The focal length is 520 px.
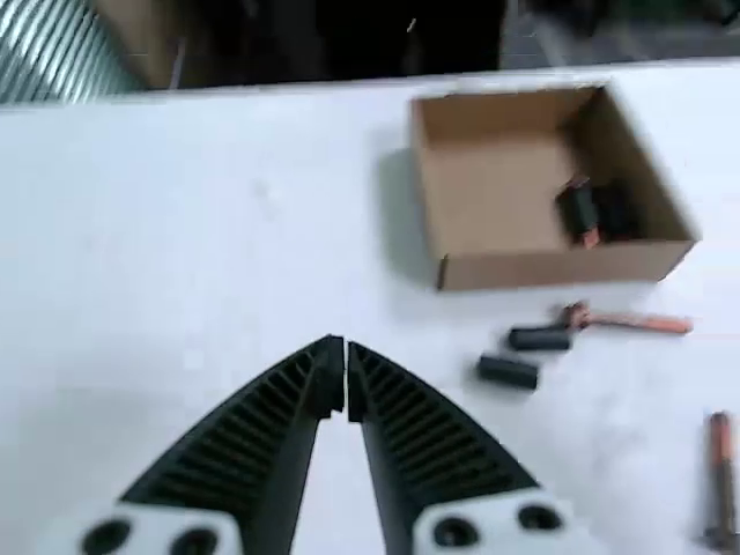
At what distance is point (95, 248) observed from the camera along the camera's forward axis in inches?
15.12

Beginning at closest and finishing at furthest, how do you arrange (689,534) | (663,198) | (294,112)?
1. (689,534)
2. (663,198)
3. (294,112)

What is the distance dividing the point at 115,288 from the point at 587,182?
34.4 cm

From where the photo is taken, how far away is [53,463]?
0.303 m

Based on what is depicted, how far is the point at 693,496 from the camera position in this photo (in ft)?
0.906

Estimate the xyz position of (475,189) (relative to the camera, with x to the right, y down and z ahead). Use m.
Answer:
(0.080, -0.066, 0.397)

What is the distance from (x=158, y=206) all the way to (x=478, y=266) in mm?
250

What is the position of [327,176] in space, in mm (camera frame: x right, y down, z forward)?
(-34, -79, 414)

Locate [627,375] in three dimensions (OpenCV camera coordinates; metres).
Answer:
(0.153, 0.060, 0.314)

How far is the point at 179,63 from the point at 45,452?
3.520ft

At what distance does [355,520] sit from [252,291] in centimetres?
16.1

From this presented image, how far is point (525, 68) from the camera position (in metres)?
1.481

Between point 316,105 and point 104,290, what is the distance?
0.232 meters

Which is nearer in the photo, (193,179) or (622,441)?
(622,441)

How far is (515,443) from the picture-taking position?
0.969 feet

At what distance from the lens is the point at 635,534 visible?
0.268m

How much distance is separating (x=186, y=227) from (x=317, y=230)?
0.099 meters

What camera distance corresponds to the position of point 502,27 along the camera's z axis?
38.12 inches

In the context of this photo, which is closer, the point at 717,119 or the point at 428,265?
the point at 428,265

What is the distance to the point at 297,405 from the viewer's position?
106 millimetres

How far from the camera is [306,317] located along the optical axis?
1.133ft

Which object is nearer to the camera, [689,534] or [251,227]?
[689,534]

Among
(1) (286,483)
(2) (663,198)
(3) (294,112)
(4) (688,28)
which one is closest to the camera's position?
(1) (286,483)
